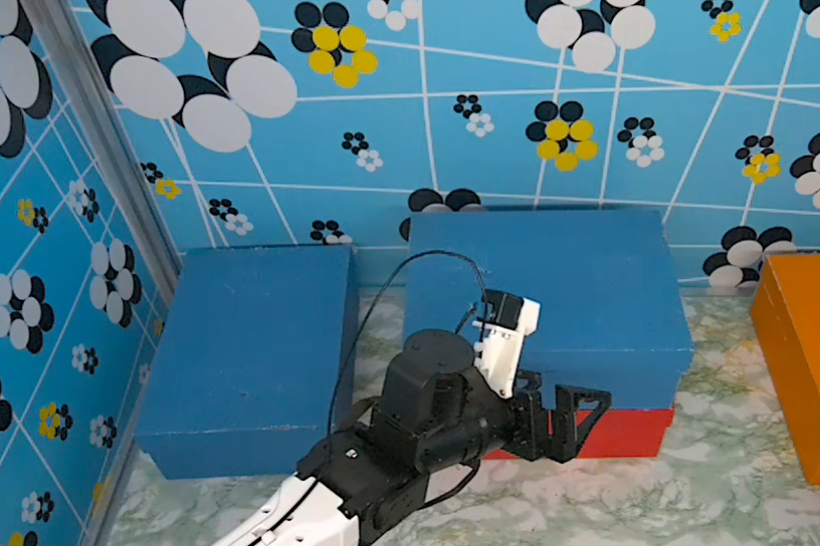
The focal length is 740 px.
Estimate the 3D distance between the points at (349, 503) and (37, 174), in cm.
66.0
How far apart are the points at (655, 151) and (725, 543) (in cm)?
55.6
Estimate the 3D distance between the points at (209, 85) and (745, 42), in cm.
70.1
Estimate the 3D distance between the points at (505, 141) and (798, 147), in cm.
42.0
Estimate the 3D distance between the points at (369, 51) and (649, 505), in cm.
70.0
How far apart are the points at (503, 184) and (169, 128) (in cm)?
48.2
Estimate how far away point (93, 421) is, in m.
1.034
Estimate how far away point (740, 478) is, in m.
1.008
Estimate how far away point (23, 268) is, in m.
0.866
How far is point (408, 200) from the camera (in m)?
1.143
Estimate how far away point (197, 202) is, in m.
1.140
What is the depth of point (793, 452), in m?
1.032
